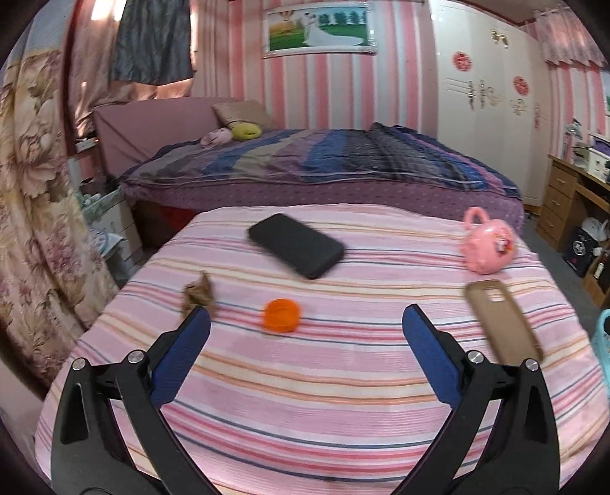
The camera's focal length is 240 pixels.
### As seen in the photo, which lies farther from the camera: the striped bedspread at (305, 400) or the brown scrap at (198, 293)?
Measured from the camera, the farther of the striped bedspread at (305, 400) and the brown scrap at (198, 293) is the brown scrap.

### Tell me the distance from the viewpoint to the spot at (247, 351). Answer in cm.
In this image, the depth of the spot at (247, 351) is roughly 21 cm.

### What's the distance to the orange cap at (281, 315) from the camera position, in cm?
Seen from the camera, the orange cap at (281, 315) lies at a depth of 24 cm.

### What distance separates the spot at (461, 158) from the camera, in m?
The depth of the spot at (461, 158) is 0.96 m.

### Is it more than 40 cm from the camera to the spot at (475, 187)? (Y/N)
Y

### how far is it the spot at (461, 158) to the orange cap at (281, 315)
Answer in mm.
The estimated distance from the orange cap at (281, 315) to the spot at (461, 158) is 1206 mm.

